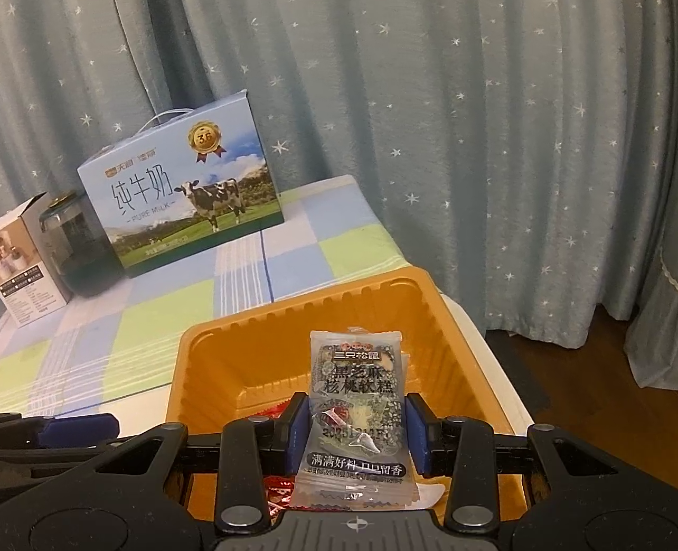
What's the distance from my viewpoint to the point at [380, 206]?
857 mm

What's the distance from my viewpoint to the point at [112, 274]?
575 mm

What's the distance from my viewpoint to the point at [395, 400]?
136 mm

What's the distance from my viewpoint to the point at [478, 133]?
847 mm

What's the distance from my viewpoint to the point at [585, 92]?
729 mm

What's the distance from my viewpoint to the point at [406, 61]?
682 mm

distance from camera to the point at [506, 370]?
1161 mm

